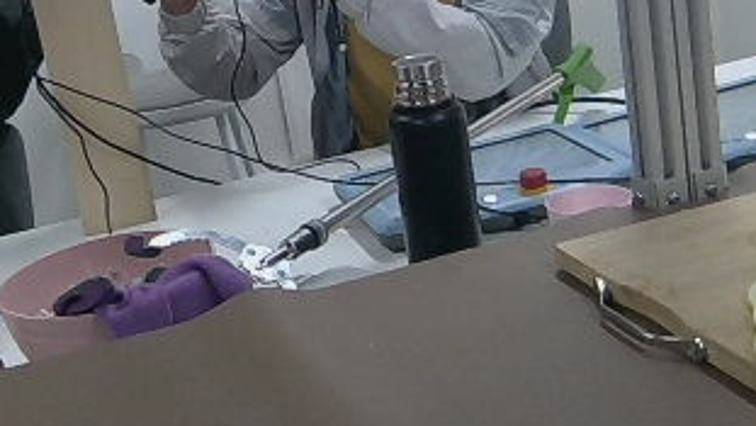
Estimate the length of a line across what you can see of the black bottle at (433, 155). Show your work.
Real size ≈ 6.8 cm
Opposite edges: (393, 161), (470, 150)
Size in pixels = √((470 - 393)² + (161 - 150)²) = 78 px
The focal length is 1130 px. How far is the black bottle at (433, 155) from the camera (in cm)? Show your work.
Depth = focal length · real size / size in pixels = 1130 · 6.8 / 78 = 98.5 cm
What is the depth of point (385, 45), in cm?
150.9
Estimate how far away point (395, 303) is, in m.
0.804
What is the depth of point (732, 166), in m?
1.206
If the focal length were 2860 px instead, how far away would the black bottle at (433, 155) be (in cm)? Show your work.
Depth = focal length · real size / size in pixels = 2860 · 6.8 / 78 = 249.3 cm
